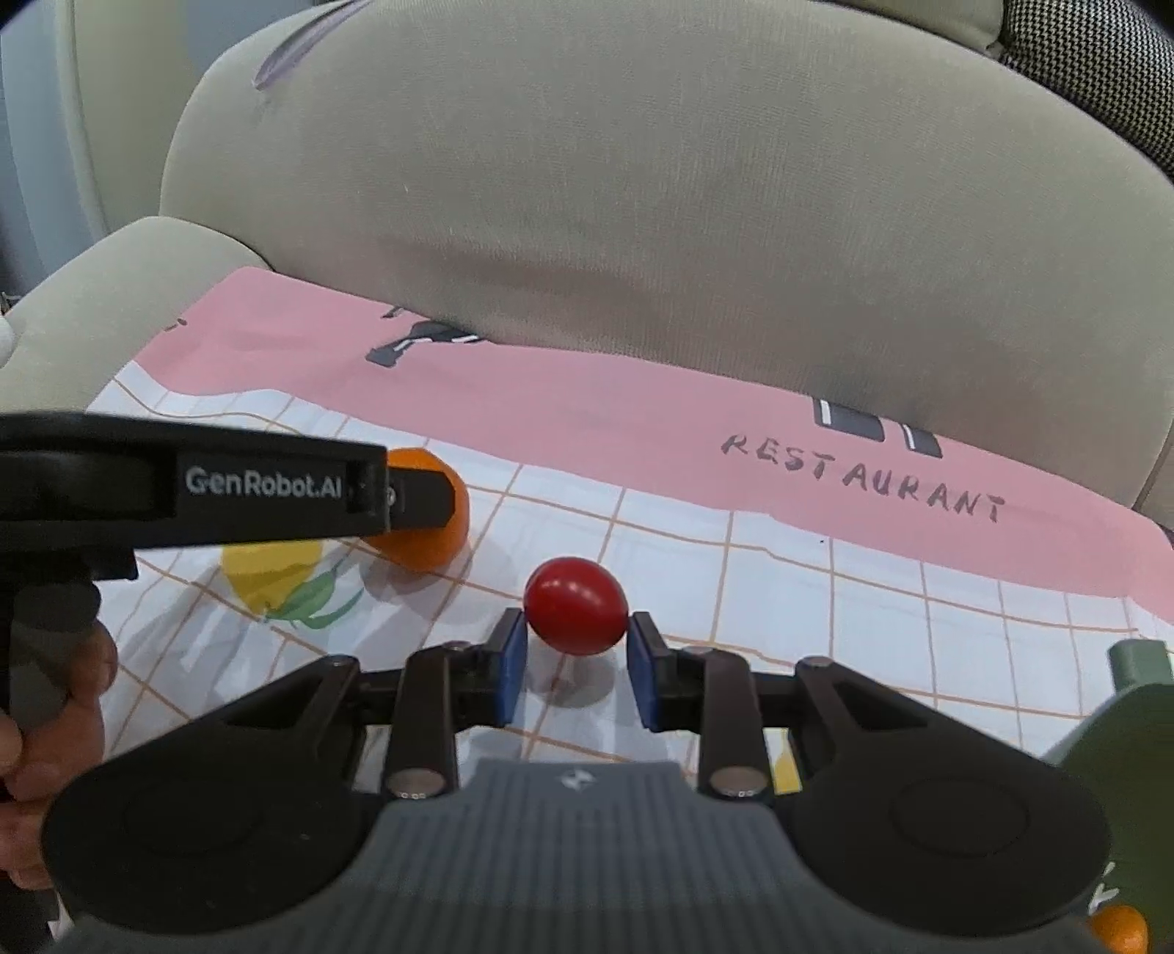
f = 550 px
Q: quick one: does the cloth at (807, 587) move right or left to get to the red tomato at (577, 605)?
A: left
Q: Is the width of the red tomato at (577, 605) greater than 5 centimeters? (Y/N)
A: N
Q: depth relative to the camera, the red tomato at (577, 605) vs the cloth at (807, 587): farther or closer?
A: closer
